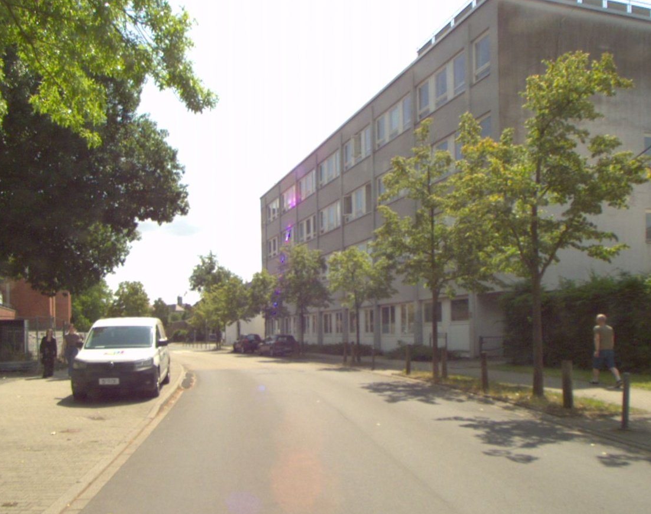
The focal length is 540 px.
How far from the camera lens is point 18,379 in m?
16.8

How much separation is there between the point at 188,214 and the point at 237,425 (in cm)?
1751

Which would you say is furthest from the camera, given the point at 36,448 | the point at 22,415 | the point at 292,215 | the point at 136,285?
the point at 292,215

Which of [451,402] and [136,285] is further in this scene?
[136,285]

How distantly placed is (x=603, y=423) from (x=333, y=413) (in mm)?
4461

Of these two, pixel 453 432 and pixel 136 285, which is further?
pixel 136 285

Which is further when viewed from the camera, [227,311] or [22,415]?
[227,311]

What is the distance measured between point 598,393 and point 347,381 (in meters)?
6.60

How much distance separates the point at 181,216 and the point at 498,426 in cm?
1955

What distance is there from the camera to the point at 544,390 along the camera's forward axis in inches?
524

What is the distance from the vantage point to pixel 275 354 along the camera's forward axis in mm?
33770

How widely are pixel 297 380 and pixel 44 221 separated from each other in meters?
13.8

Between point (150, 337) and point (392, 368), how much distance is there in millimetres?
11116

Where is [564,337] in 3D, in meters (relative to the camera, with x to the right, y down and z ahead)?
(7.64, 2.72, 18.32)

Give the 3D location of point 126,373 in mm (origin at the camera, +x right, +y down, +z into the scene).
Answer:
(-4098, 2343, 10338)

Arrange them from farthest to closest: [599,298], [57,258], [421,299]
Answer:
[421,299] > [57,258] > [599,298]

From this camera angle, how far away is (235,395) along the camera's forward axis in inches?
509

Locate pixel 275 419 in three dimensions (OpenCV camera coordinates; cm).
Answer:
(-96, 297, 943)

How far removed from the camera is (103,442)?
7463 mm

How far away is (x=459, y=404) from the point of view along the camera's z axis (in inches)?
447

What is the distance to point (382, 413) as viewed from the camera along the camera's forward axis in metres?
10.1

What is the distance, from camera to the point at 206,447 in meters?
7.22

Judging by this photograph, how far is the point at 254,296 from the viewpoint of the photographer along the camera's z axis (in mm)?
38278
